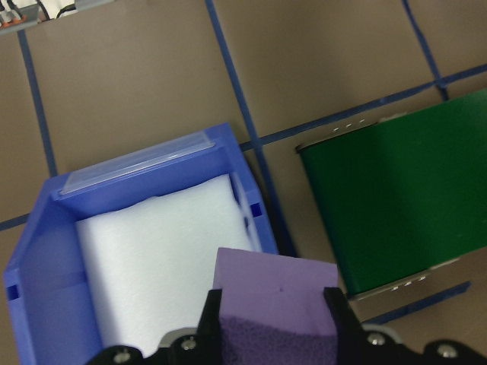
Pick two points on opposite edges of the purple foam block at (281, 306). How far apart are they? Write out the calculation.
Physical span: about 4.2 cm
Endpoints: (220, 306), (327, 307)
Apparent span = sqrt((327 - 220)^2 + (307 - 306)^2) = 107 px
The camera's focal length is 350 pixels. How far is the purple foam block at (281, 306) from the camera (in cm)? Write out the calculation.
Distance from the camera = focal length * physical span / apparent span = 350 * 4.2 / 107 = 13.7 cm
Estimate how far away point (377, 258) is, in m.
0.333
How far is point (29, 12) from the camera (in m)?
0.448
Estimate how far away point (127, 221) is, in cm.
37.3
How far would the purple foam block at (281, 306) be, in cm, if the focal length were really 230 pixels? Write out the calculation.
Distance from the camera = focal length * physical span / apparent span = 230 * 4.2 / 107 = 9.0 cm
